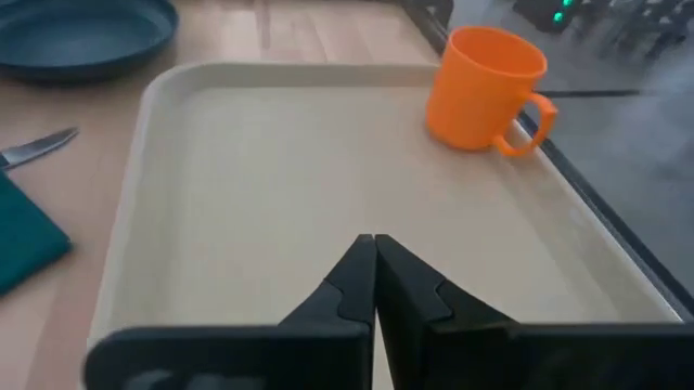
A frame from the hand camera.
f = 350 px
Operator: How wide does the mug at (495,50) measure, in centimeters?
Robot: It measures about 10.5 cm.
